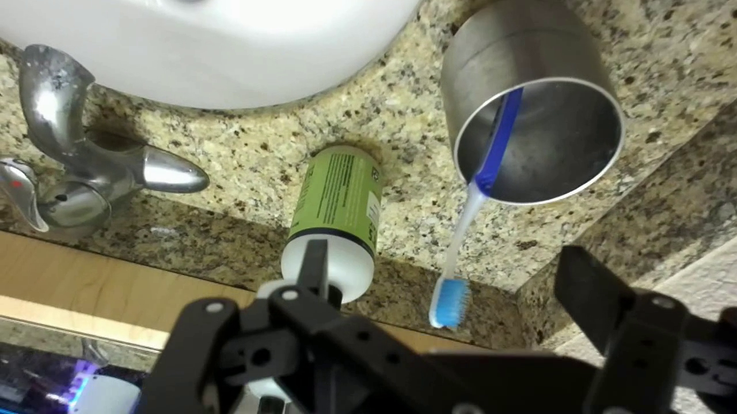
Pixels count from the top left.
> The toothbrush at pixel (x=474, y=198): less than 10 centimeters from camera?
No
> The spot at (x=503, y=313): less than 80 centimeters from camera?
Yes
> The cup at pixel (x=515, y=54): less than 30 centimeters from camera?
Yes
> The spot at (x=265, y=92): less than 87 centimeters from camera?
Yes
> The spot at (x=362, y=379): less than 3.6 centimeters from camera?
No
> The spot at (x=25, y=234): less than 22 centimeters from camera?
No
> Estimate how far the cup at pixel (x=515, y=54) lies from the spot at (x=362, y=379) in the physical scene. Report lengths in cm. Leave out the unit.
17.3
